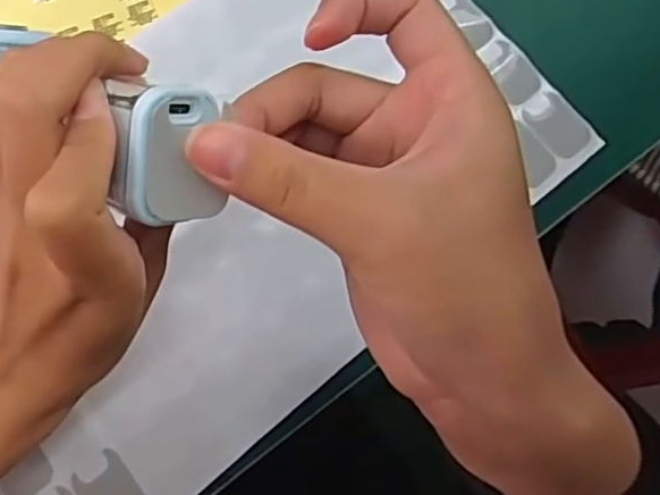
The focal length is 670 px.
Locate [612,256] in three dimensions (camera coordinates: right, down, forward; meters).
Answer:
(0.404, 0.001, 1.158)

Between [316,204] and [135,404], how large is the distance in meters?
0.175

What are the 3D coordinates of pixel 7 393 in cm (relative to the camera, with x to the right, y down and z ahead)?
(-10.9, 5.0, 21.8)

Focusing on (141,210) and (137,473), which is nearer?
(141,210)

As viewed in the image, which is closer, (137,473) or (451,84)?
(451,84)

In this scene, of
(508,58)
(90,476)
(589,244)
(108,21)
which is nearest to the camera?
(90,476)

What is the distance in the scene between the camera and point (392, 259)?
0.600ft

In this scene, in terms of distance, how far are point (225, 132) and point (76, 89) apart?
0.143 feet

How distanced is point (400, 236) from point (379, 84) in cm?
6.1

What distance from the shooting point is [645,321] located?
1203 mm

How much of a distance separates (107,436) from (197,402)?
4.4 cm

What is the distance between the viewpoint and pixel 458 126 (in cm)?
19.3

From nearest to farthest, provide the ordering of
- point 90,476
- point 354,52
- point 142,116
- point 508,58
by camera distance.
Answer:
point 142,116, point 354,52, point 90,476, point 508,58

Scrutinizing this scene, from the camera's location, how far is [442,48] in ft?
0.663

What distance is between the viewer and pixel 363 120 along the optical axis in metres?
0.215

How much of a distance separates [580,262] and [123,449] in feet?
3.237

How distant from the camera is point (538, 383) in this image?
199 millimetres

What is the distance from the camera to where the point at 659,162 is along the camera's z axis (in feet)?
2.351

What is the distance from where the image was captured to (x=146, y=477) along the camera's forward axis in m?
0.307

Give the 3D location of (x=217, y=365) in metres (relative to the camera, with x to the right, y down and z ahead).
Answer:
(-0.055, 0.054, 0.322)

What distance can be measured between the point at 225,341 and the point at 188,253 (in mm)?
44

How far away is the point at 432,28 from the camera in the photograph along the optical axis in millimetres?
204
